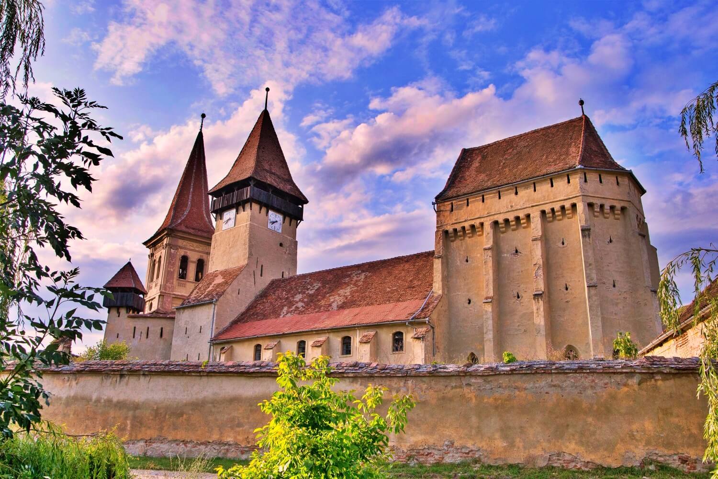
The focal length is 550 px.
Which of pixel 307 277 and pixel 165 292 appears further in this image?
pixel 165 292

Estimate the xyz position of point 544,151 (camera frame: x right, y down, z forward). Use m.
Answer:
(9.62, -4.57, 28.73)

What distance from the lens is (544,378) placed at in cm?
1134

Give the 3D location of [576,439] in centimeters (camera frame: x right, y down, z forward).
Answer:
(427, 391, 1085)

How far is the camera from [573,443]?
10.9 m

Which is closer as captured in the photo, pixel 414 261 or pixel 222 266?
pixel 414 261

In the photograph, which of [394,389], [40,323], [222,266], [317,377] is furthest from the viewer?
[222,266]

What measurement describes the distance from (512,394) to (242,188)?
31368 mm

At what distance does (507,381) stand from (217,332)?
2492 centimetres

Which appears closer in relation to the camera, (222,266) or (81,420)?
(81,420)

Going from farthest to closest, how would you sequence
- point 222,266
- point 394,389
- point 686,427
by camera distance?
point 222,266 → point 394,389 → point 686,427

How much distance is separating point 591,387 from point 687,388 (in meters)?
1.68

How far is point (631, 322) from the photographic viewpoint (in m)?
23.8

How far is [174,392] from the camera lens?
44.2 ft

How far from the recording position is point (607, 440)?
10.7m

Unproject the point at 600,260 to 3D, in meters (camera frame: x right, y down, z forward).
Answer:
(10.91, 0.94, 24.92)

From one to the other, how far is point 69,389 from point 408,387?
340 inches

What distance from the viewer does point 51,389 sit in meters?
14.1

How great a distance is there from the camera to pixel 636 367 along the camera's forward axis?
10805 millimetres

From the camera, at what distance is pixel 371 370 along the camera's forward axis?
12375 millimetres

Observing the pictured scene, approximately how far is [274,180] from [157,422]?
95.5 feet

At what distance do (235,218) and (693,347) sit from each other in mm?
30975

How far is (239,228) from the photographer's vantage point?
38844 millimetres
